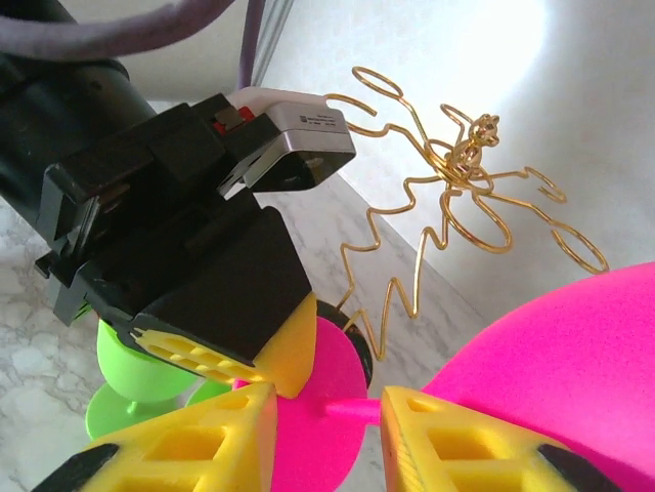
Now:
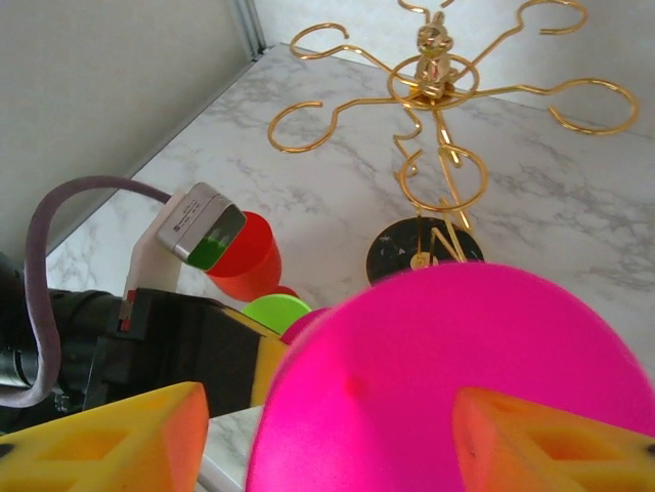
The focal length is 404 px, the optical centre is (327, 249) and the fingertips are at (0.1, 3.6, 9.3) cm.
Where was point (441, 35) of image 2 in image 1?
[494, 131]
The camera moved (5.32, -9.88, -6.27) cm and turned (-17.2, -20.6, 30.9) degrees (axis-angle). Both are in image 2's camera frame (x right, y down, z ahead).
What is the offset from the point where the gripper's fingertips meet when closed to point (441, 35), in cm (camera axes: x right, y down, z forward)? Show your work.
Match in image 1: (494, 131)
Lens distortion: small
Corrected for the turn = (494, 131) rotated by (17.2, 20.6, -30.9) degrees = (581, -225)
Disparity in y = -225 - 35 = -260 px
Pixels from centre = -225 - 249 = -474 px
Depth = (focal length × move down - pixels from centre × move ahead) / disparity = (404 × (-9.88) - (-474) × (-6.27)) / (-260) = (-3991.52 - 2971.98) / (-260) = -6963.5 / (-260) = 26.8 cm
Right of the camera ≈ 7.7 cm
Down from the camera ≈ -14.3 cm
From the fingertips = (right, down, depth) - fingertips = (7.7, -14.3, 26.8) - (0.1, 3.6, 9.3) = (7.6, -17.9, 17.5) cm
Would the fingertips close on that exact spot? no
